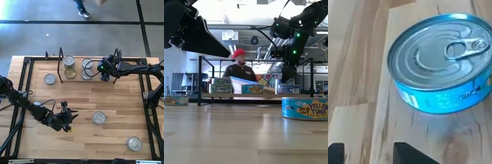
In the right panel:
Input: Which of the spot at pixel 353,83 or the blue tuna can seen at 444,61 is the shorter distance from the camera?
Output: the blue tuna can seen at 444,61
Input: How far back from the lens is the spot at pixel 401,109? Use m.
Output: 0.262m
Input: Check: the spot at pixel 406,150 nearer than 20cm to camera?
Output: yes
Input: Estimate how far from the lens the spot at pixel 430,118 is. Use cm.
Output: 24.9cm
